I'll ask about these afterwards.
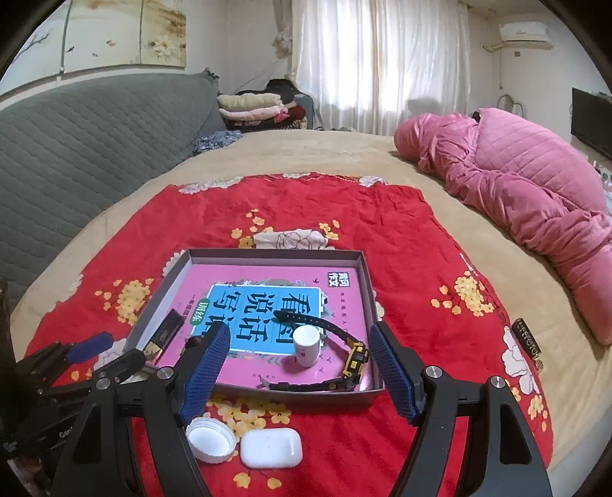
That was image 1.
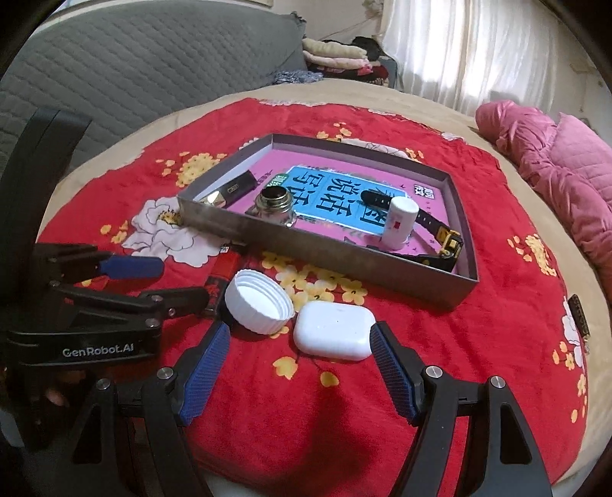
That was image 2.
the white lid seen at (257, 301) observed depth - 156 mm
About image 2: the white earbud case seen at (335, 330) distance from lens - 157 mm
